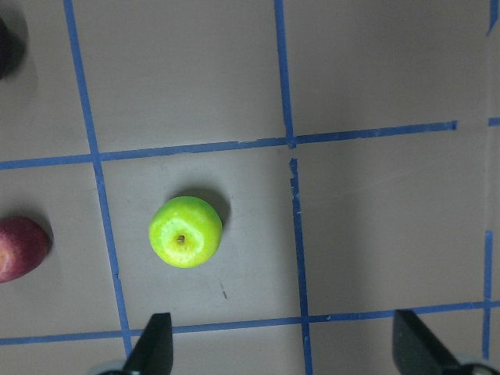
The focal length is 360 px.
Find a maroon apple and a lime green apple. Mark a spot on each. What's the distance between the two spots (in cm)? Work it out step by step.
Maroon apple: pixel (25, 244), depth ~ 42.1 cm
Lime green apple: pixel (186, 226), depth ~ 39.3 cm
Difference in the image plane ~ 19.4 cm
Depth difference = 42.1 - 39.3 = 2.8 cm
Distance = sqrt(difference in the image plane**2 + depth difference**2) = sqrt(19.4**2 + 2.8**2) = 19.6 cm
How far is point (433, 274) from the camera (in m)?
0.469
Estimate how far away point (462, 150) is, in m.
0.438
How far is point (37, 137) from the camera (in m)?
0.438
